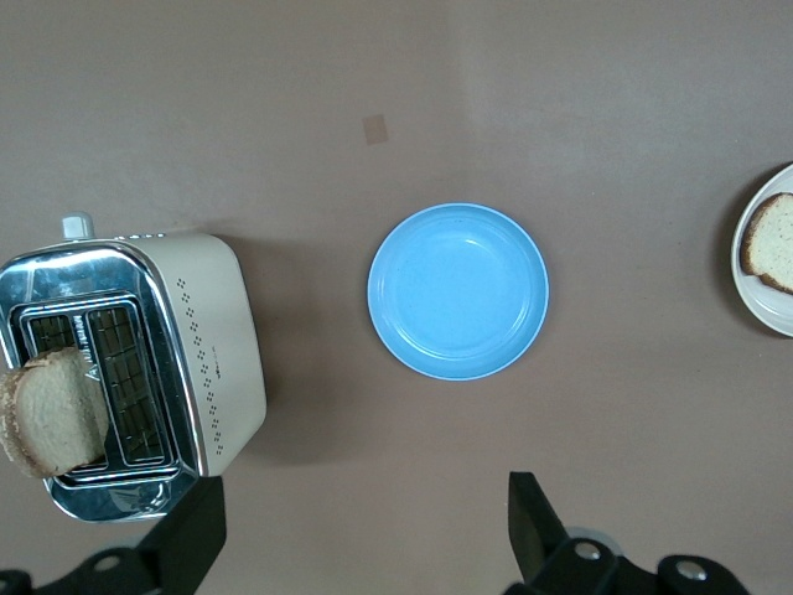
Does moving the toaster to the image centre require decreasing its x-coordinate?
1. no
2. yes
1

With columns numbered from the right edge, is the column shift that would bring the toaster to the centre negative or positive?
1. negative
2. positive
1

